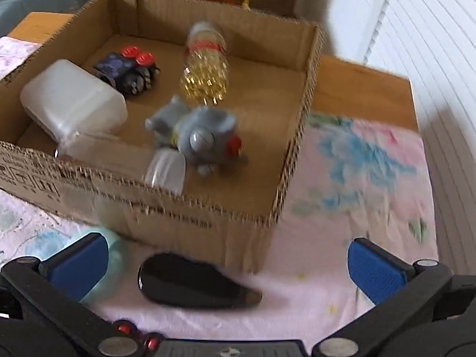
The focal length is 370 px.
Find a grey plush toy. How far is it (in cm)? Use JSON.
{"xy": [201, 133], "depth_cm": 25.8}
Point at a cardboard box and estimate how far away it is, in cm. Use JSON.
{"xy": [223, 216], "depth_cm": 20.4}
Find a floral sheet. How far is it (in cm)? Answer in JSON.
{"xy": [360, 180], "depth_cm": 32.0}
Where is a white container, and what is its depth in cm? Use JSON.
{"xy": [65, 99], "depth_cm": 28.5}
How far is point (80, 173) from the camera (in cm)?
21.8
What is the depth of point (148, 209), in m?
0.223
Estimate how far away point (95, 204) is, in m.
0.240
